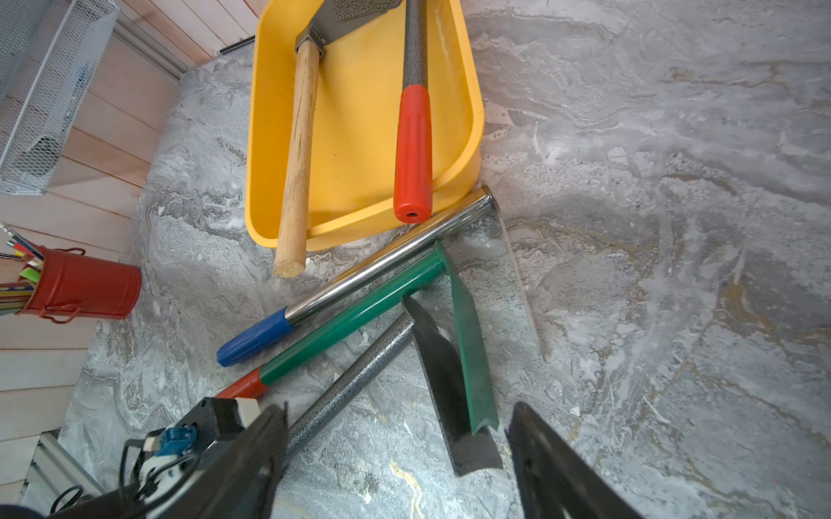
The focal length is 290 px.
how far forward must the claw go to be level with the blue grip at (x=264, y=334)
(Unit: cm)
19.1 cm

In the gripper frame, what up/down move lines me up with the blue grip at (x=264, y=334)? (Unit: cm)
down by 13.1 cm

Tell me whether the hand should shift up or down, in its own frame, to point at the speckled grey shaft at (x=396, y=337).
down

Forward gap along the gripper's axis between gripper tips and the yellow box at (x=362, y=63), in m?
0.383 m

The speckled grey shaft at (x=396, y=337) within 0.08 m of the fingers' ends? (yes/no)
no

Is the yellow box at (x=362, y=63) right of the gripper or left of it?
left

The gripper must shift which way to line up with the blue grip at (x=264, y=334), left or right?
left

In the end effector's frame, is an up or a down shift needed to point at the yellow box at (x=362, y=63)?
up

